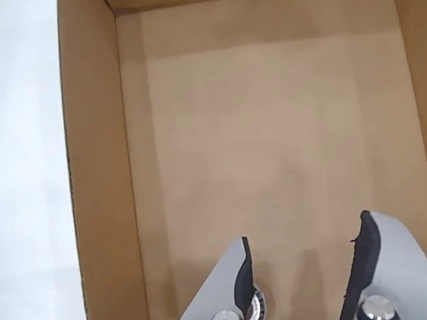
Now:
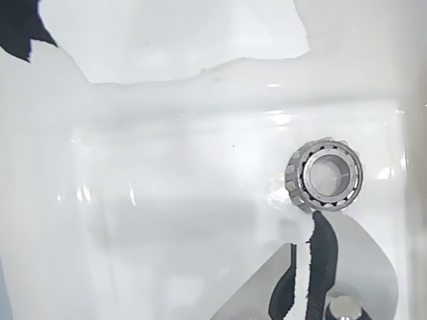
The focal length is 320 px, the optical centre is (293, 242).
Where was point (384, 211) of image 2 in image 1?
out of view
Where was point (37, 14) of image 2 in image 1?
out of view
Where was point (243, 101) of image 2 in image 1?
out of view
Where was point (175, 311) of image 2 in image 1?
out of view
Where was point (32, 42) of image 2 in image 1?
out of view
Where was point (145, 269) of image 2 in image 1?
out of view
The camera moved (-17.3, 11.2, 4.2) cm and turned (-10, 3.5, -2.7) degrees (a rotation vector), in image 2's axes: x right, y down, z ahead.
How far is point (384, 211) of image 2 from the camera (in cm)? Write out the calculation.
In image 1: out of view, so can't triangulate
Depth by eye ≈ 17.2 cm
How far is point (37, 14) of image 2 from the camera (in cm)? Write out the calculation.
In image 1: out of view, so can't triangulate
Depth by eye ≈ 7.5 cm
